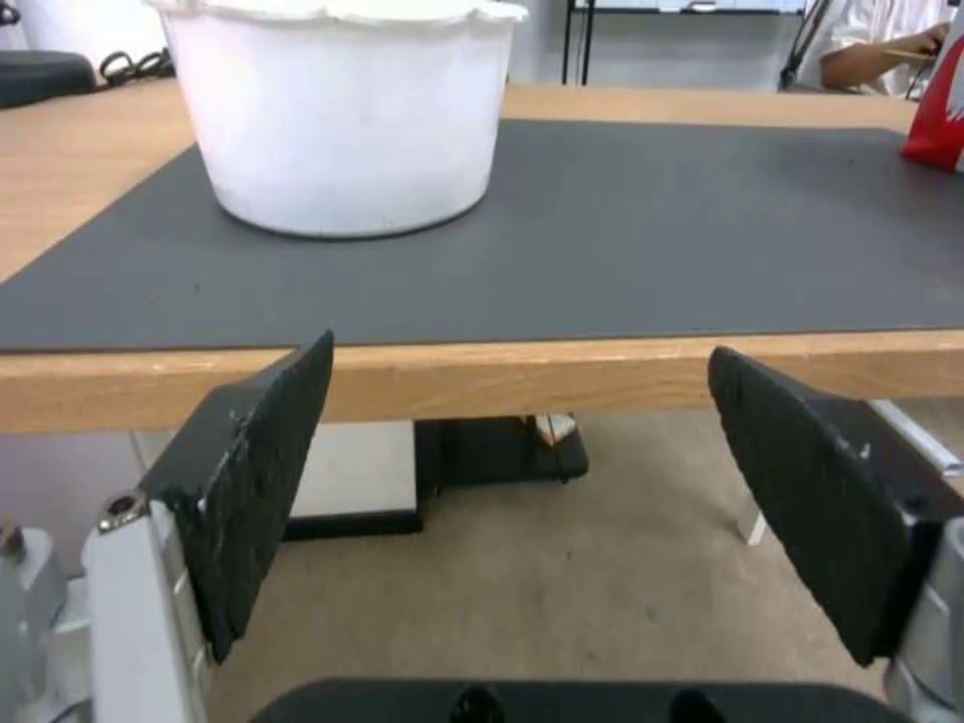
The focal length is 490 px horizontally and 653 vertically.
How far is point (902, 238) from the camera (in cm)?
35.2
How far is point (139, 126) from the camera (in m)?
0.488
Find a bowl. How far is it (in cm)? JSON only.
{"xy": [342, 121], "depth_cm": 25.6}
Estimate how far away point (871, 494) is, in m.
0.077
